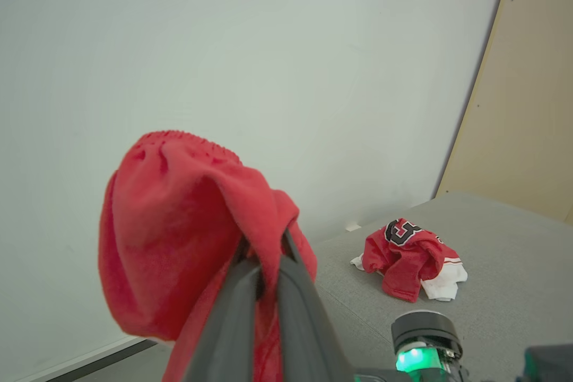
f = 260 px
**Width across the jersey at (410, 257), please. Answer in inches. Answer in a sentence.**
The jersey at (410, 257) has a width of 7.7 in.

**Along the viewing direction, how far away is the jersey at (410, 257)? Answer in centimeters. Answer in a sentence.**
The jersey at (410, 257) appears at a camera distance of 47.4 cm.

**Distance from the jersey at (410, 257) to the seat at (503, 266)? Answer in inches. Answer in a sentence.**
The real-world distance between the seat at (503, 266) and the jersey at (410, 257) is approximately 12.4 in.

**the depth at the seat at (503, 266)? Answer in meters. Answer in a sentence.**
Measured from the camera, the seat at (503, 266) is 0.582 m away.

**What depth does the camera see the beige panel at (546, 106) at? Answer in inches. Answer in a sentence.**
From where the picture was taken, the beige panel at (546, 106) is about 45.2 in away.

